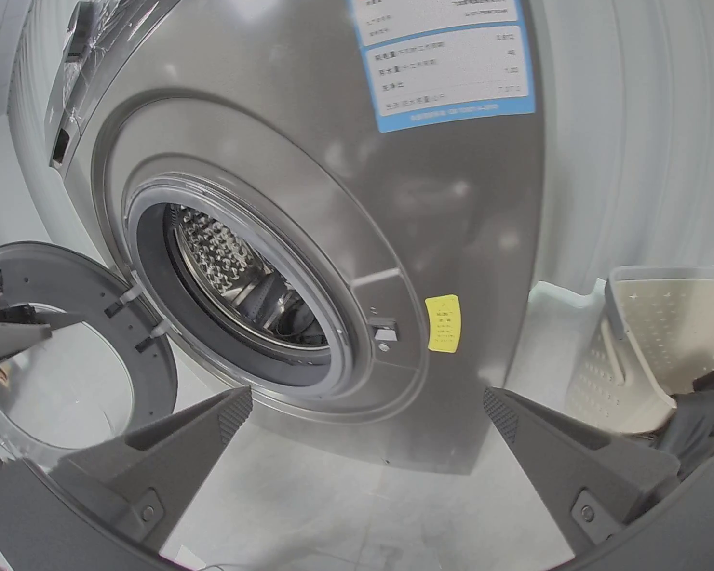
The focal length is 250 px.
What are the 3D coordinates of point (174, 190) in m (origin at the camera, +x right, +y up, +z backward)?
(-0.148, 0.073, -0.166)

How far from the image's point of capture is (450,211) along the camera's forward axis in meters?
0.113

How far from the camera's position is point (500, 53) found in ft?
0.205

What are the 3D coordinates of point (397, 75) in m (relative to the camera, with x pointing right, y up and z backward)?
(0.016, 0.085, -0.080)

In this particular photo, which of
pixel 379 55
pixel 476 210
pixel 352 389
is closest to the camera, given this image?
pixel 379 55

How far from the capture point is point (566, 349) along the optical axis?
0.559 meters

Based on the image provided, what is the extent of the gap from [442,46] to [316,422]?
0.462 meters

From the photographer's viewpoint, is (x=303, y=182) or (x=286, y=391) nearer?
(x=303, y=182)

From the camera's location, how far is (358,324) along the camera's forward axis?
19.9cm

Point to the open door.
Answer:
[62,280]

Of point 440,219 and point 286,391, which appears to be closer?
point 440,219

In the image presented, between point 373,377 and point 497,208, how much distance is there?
195mm

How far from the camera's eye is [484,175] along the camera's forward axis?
9.7cm

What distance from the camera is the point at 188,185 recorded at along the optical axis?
161 mm

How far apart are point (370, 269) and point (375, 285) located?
0.014m

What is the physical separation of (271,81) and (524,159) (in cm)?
12.3

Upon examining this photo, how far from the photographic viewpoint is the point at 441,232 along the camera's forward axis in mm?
122

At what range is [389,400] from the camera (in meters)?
0.262
